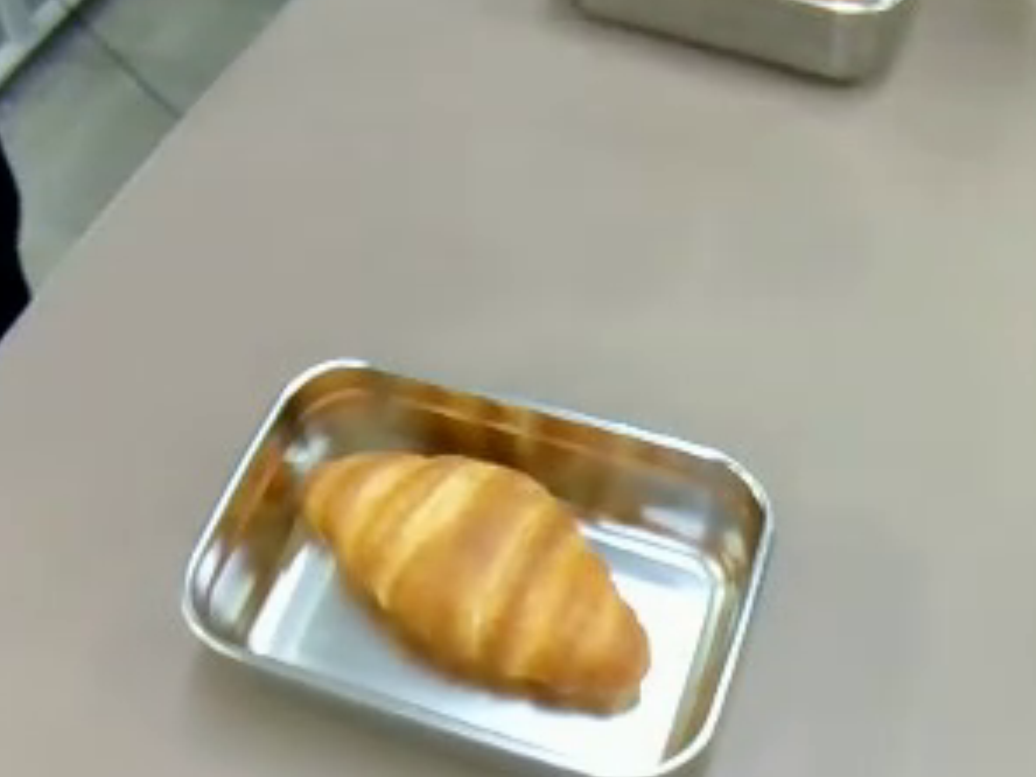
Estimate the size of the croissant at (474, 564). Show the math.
True size ≈ 13.0 cm
Edge pixels: (366, 455), (618, 708)
Size in the image = √((618 − 366)² + (708 − 455)²) = 357 px
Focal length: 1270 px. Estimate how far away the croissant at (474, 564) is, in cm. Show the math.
Depth = focal length × true size / size in the image = 1270 × 13.0 / 357 = 46.2 cm
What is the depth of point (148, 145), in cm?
184.6
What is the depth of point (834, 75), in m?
0.603
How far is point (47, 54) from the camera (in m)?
1.977
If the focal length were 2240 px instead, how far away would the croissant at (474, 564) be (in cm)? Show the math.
Depth = focal length × true size / size in the image = 2240 × 13.0 / 357 = 81.6 cm
